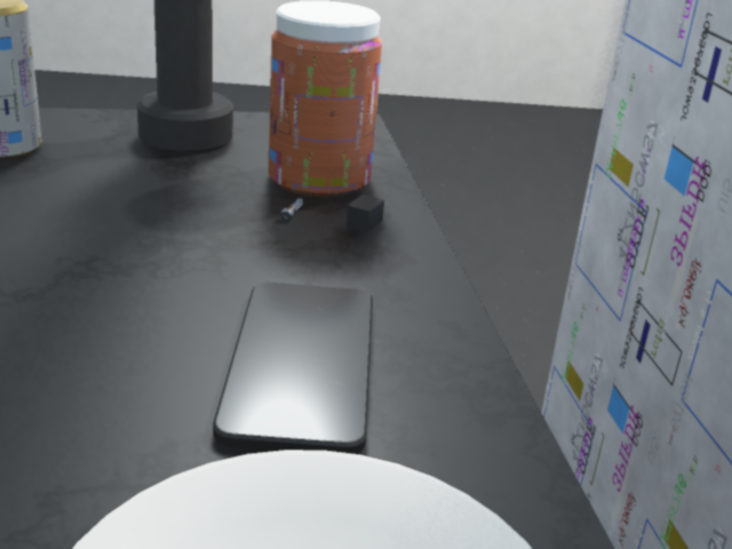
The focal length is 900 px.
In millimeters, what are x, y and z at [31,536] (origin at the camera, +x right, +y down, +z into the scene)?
(-141, 110, 377)

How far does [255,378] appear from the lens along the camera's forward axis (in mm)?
477

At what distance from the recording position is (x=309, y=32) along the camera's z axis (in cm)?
65.8

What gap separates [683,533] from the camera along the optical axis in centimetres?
81.4

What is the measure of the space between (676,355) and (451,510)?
0.506m

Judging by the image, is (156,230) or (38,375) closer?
(38,375)

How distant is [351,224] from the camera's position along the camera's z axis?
2.200ft

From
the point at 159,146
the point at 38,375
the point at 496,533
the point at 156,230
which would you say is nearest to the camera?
the point at 496,533

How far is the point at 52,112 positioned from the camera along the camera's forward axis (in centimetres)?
85.1

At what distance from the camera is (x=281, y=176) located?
0.717 metres

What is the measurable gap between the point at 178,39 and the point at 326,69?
0.522 ft

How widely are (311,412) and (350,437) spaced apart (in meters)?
0.027

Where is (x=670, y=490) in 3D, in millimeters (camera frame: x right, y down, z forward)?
(283, 200, 836)

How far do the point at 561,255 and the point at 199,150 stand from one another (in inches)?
57.21

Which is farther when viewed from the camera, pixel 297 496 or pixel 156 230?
pixel 156 230

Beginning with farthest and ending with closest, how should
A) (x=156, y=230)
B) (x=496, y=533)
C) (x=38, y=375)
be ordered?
(x=156, y=230)
(x=38, y=375)
(x=496, y=533)

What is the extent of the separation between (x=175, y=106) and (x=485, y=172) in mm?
1848

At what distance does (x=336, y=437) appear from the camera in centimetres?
43.8

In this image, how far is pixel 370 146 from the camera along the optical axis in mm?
721

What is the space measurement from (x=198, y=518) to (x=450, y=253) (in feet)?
1.060

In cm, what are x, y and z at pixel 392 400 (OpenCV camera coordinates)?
(1.4, 6.8, 48.2)

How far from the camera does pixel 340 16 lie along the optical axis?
67.6 cm

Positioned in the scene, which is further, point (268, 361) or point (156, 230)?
point (156, 230)
